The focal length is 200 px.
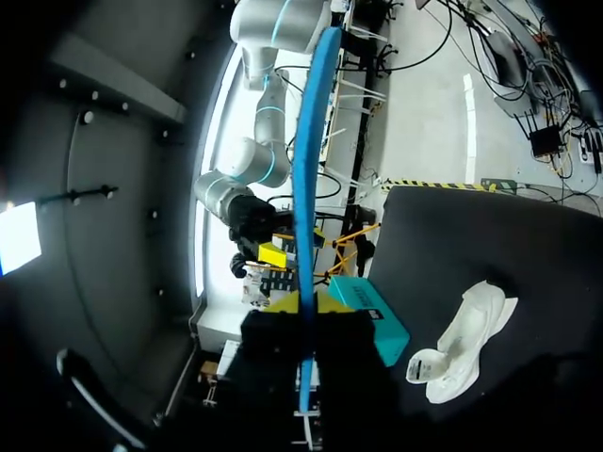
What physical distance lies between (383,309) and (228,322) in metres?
3.663

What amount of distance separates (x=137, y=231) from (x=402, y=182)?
11.875ft

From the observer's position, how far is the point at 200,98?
2.459 metres

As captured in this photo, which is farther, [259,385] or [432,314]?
[432,314]

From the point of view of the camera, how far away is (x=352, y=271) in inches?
111.86

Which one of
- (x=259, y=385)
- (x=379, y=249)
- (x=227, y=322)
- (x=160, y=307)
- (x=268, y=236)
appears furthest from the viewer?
(x=227, y=322)

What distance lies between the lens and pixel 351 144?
10.326 feet

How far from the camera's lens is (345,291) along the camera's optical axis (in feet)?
2.218

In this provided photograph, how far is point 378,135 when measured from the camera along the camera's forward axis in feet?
8.574

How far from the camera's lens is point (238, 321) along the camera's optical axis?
3422 millimetres

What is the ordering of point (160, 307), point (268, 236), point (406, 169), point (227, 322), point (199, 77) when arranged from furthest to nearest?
1. point (227, 322)
2. point (160, 307)
3. point (199, 77)
4. point (406, 169)
5. point (268, 236)

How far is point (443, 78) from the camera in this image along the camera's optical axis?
3.696 ft

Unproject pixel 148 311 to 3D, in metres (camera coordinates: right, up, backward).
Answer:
(-2.663, -1.519, -2.295)

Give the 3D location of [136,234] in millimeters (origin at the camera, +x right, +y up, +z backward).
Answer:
(-2531, -201, -2145)

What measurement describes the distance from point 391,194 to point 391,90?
2413mm

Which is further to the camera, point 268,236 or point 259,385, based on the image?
point 268,236

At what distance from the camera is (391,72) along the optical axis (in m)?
2.112

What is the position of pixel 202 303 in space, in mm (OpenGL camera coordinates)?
(-2175, -1724, -3492)

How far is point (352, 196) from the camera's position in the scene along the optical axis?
10.988ft

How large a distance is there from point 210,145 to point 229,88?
39.71 inches

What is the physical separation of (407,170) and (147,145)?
3.451m

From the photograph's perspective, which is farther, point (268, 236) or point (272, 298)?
point (272, 298)

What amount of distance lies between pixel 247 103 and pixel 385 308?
3.439 meters
